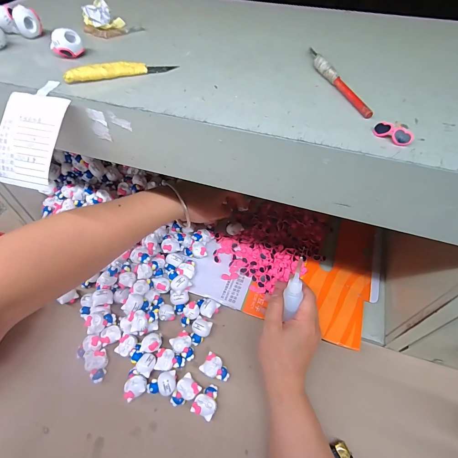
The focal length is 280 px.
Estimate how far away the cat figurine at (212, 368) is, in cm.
34.6
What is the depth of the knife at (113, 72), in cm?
23.5
